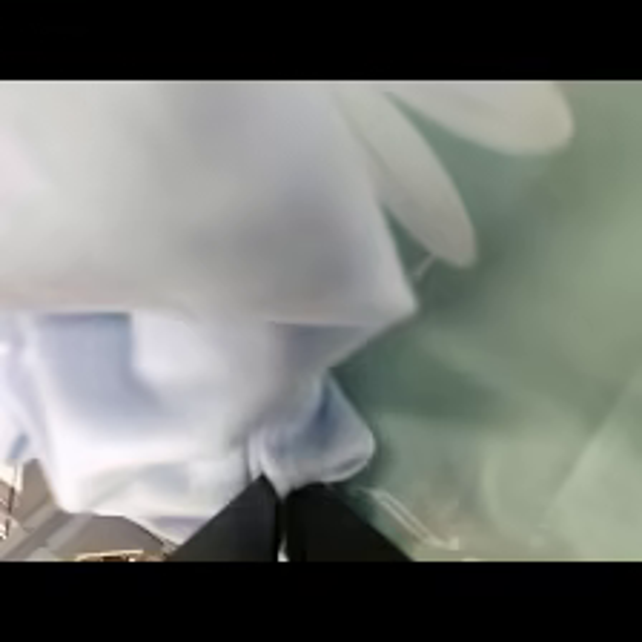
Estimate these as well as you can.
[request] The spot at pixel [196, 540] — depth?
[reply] From the viewpoint of this photo, the spot at pixel [196, 540] is 14.2 cm away.
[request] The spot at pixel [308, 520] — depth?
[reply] From the viewpoint of this photo, the spot at pixel [308, 520] is 15.5 cm away.
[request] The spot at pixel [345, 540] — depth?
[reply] From the viewpoint of this photo, the spot at pixel [345, 540] is 14.1 cm away.
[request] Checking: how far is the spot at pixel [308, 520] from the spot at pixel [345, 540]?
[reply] distance from the spot at pixel [308, 520] to the spot at pixel [345, 540] is roughly 1.6 cm
